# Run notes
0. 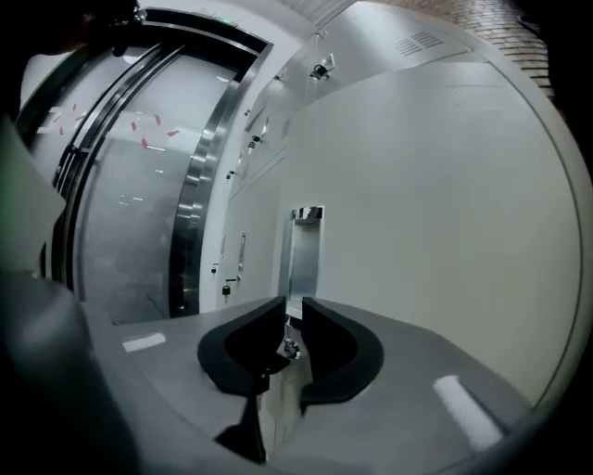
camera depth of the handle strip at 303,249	15.8 cm
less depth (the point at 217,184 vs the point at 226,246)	The point at 226,246
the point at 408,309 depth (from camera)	6.9 cm
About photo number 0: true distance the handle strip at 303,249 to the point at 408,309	11.4 cm
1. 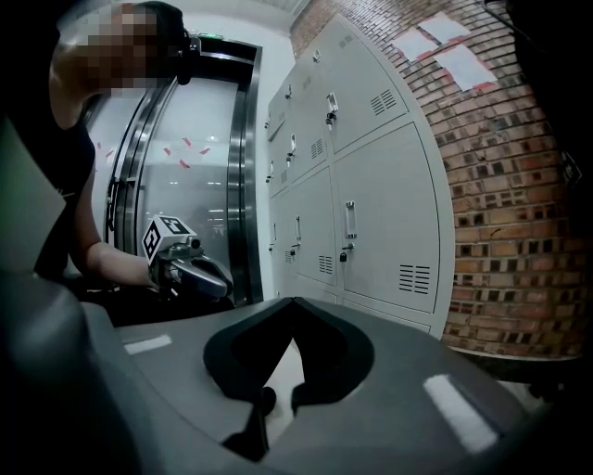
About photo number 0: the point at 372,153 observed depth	10.5 cm
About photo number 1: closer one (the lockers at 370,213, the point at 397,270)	The point at 397,270
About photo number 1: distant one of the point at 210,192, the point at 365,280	The point at 210,192
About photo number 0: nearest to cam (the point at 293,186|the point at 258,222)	The point at 293,186
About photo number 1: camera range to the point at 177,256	19.7 cm
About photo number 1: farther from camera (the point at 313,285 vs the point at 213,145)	The point at 213,145
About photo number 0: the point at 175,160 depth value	66.2 cm
